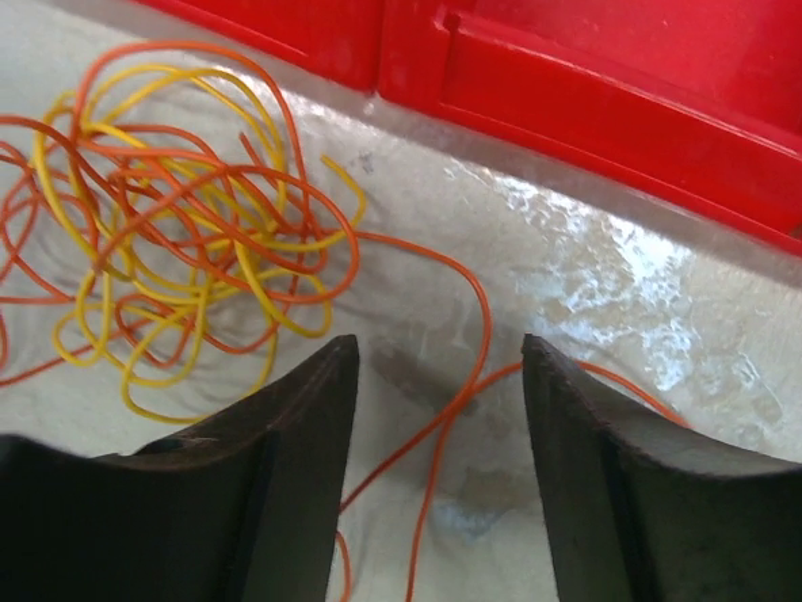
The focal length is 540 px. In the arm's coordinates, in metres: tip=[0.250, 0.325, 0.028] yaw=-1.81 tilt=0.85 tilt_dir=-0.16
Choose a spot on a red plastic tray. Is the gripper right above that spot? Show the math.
Red plastic tray: at (308, 6)
Spot straight below the gripper: (444, 341)
Error right in the picture ≈ -0.026 m
Error up in the picture ≈ 0.080 m
Picture right, in the arm's axes = (cos(yaw), sin(yaw)) = (cos(-1.81), sin(-1.81)) = (-0.237, -0.972)
Picture up, in the arm's axes = (-sin(yaw), cos(yaw)) = (0.972, -0.237)
Move = error right · picture right + error up · picture up = -0.026 · (-0.237, -0.972) + 0.080 · (0.972, -0.237) = (0.084, 0.006) m
Target = tip + move = (0.250, 0.325) + (0.084, 0.006) = (0.334, 0.331) m
Length of the move = √(0.084² + 0.006²) = 0.084 m
Lined up (within 0.02 m)? 0.084 ≥ 0.02, so no
